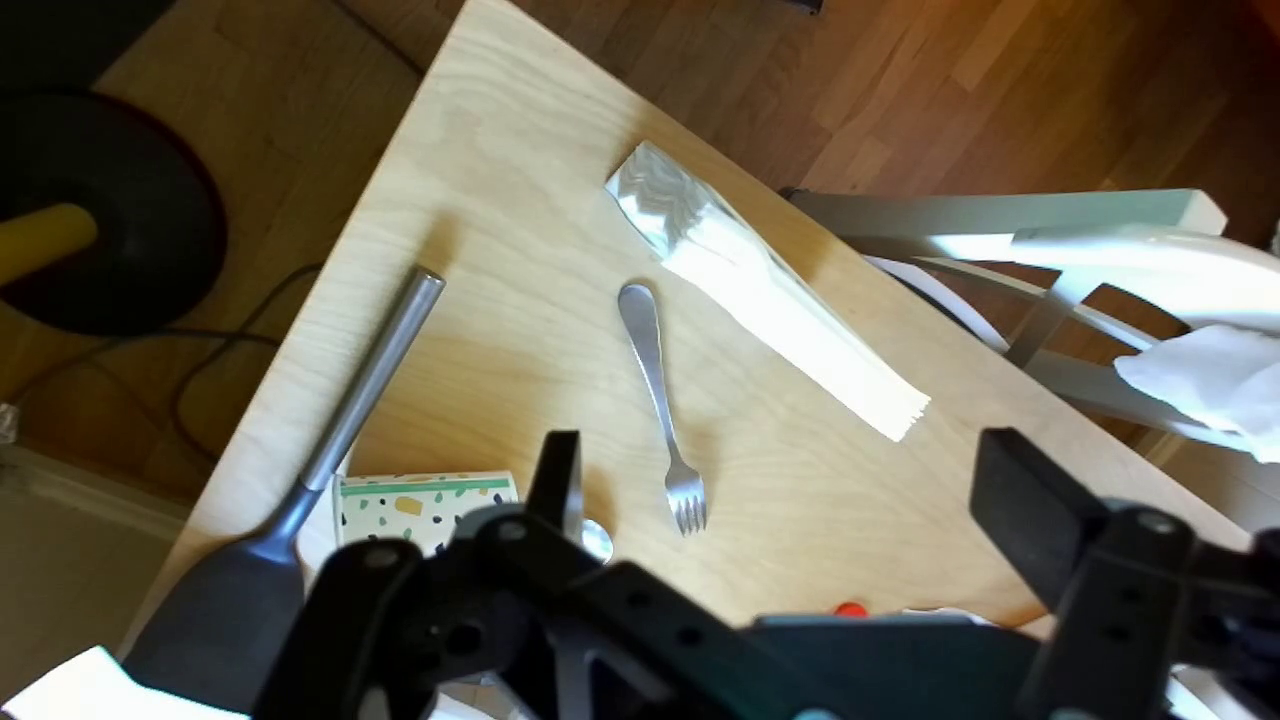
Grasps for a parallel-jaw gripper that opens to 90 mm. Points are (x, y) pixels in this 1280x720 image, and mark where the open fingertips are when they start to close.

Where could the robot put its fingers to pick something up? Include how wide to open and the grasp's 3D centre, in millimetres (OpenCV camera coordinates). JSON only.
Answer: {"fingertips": [[649, 486], [710, 469]], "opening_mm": 48, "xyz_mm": [26, 85, 551]}

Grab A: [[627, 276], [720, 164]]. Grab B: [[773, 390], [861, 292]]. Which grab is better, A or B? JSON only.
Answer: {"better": "B", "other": "off_balance"}

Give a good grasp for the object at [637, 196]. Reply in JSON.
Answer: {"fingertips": [[746, 354], [825, 276]]}

